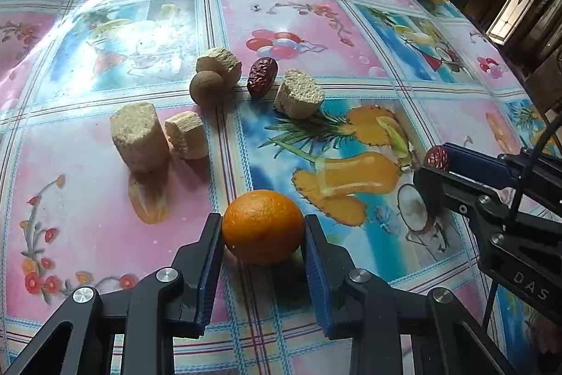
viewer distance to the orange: 10.3 centimetres
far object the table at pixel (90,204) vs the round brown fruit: the round brown fruit
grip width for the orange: 3.2 centimetres
